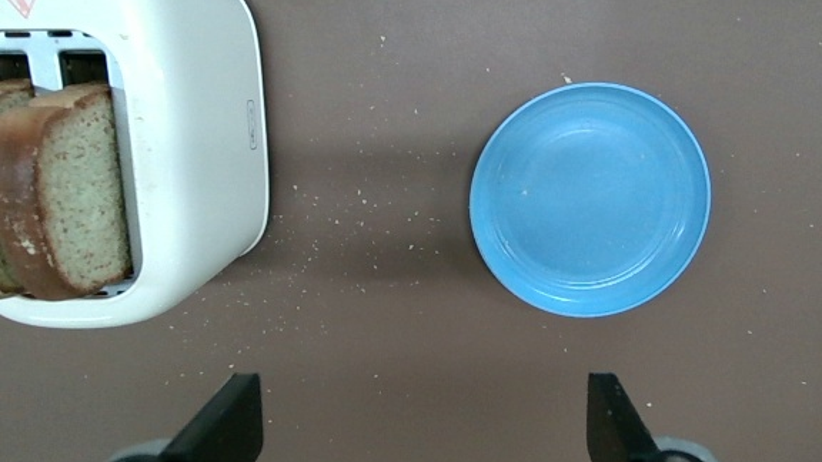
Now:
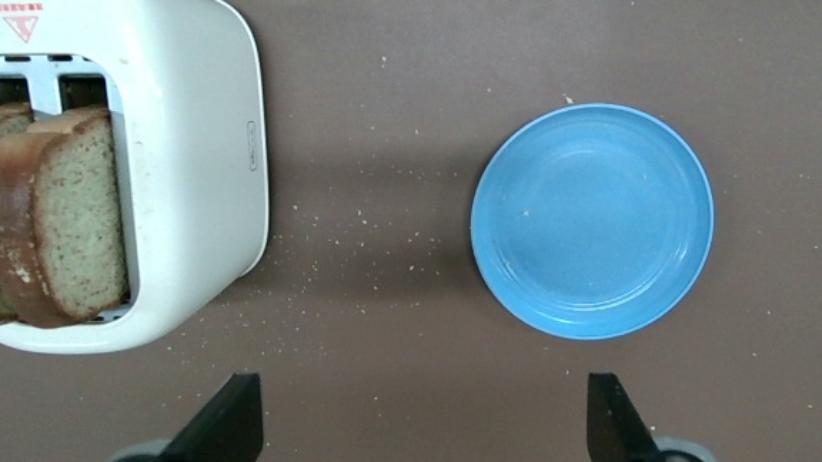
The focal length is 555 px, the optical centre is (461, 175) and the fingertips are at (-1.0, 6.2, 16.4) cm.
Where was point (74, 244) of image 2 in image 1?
[77, 218]
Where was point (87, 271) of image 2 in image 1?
[91, 245]
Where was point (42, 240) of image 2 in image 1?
[46, 212]
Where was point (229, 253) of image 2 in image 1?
[229, 232]
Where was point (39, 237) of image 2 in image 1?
[43, 209]
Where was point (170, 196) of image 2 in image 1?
[172, 172]
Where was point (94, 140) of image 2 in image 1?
[96, 115]
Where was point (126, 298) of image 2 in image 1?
[129, 273]
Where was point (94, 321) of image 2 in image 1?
[98, 295]
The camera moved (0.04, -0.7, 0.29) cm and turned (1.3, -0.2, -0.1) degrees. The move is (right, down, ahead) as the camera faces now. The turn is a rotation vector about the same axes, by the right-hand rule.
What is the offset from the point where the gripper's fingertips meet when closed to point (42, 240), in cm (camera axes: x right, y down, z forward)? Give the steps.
Same point in image 1: (46, 212)
Lens distortion: small
Without the rotation = (46, 212) rotated by (-1.3, 0.2, 0.1) degrees = (48, 224)
Disparity in y = 224 − 240 = -16 px
Pixels from centre = 224 − 175 = 49 px
Depth = (focal length × move down − pixels from centre × move ahead) ÷ disparity = (555 × (-0.7) − 49 × 0.29) ÷ (-16) = (-388.5 − 14.21) ÷ (-16) = -402.71 ÷ (-16) = 25.2 cm
Right of the camera ≈ -19.3 cm
Down from the camera ≈ 3.0 cm
Offset = (right, down, depth) − fingertips = (-19.3, 3.0, 25.2) − (-1.0, 6.2, 16.4) = (-18.3, -3.2, 8.8) cm
Between the fingers? no
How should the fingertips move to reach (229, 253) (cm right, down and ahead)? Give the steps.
Same point in image 1: (229, 232)
Lens distortion: small
Without the rotation = (229, 232) rotated by (-1.3, 0.2, 0.1) degrees = (231, 244)
Disparity in y = 244 − 253 = -9 px, too small to triangulate
Depth ≈ 37.6 cm
Right of the camera = (x − centre x) × depth ÷ focal length = (229 − 461) × 37.6 ÷ 555 = -15.7 cm
Down from the camera = (y − centre y) × depth ÷ focal length = (253 − 175) × 37.6 ÷ 555 = 5.3 cm
Offset = (right, down, depth) − fingertips = (-15.7, 5.3, 37.6) − (-1.0, 6.2, 16.4) = (-14.7, -0.9, 21.2) cm
Between the fingers? no
